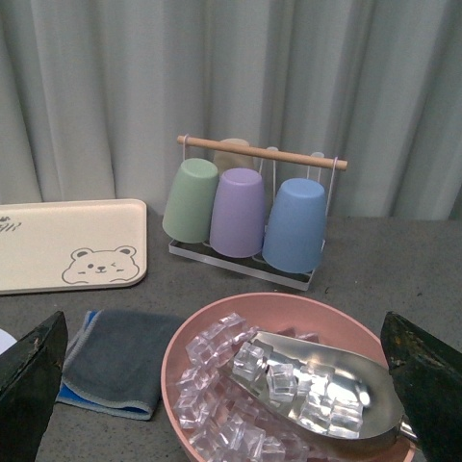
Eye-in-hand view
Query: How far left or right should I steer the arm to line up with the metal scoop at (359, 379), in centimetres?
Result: right by 13.2
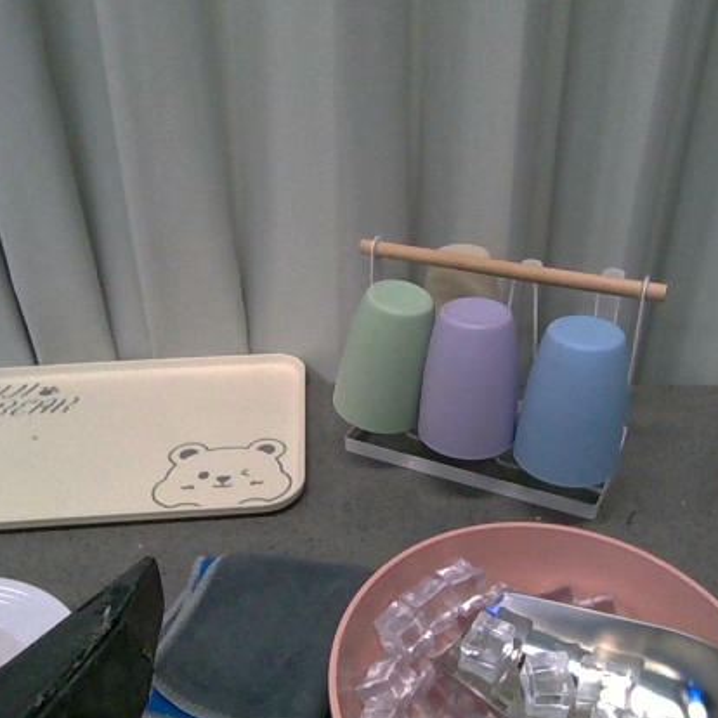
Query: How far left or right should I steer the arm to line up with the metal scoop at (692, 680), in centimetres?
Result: right by 13.3
